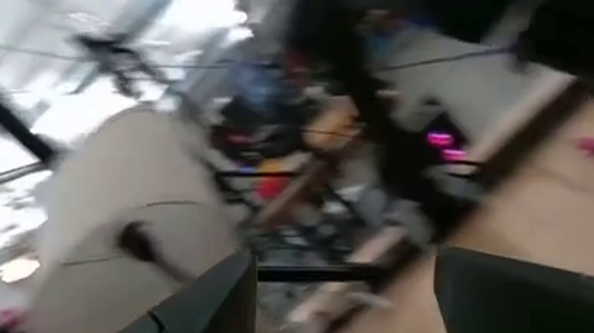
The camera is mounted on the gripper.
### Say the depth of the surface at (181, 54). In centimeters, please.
482.3 centimeters

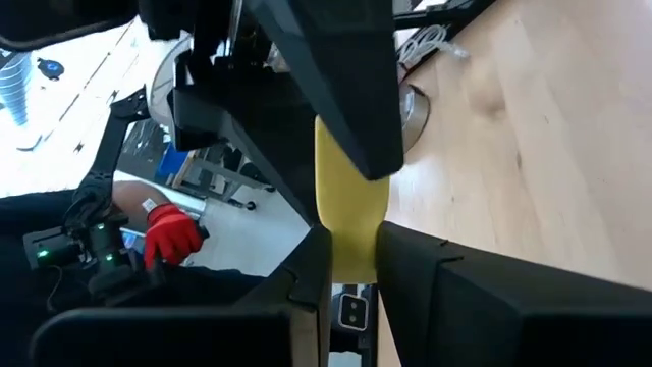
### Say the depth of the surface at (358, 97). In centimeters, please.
6.8 centimeters

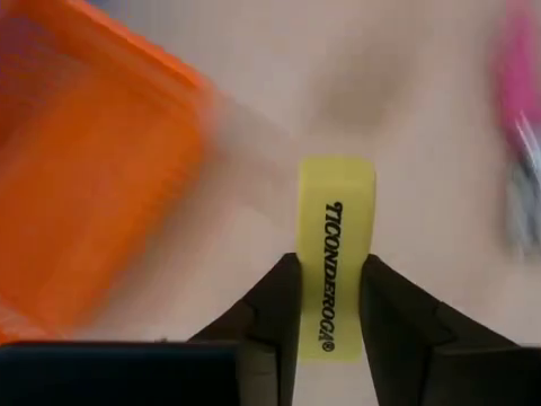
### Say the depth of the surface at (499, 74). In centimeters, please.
19.6 centimeters

